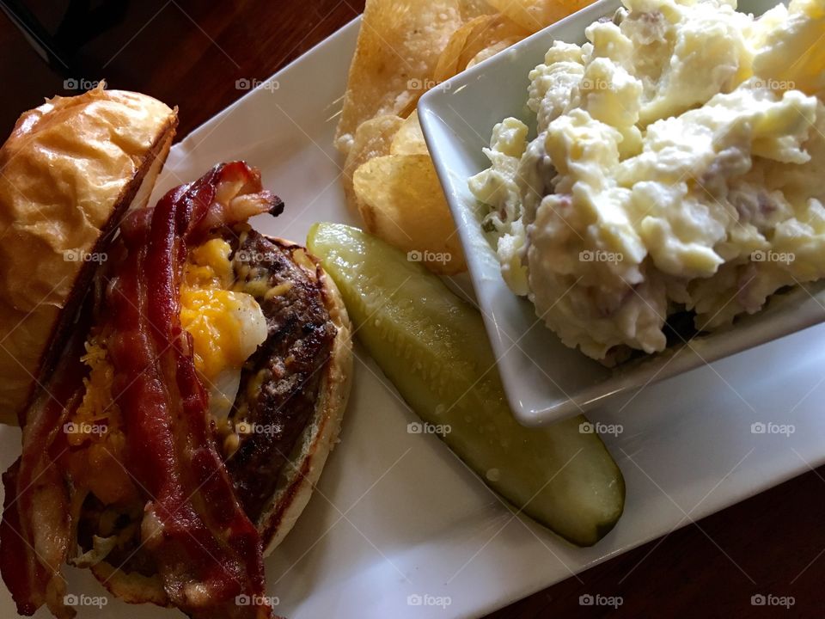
How far from the pickle spear at (467, 386) is the beef patty at (278, 363)?
It's about 5.2 centimeters.
Guess the length of the pickle spear.
11.4 centimeters.
Give the depth of the pickle spear relative to the camera.
It's about 27.0 centimeters away.
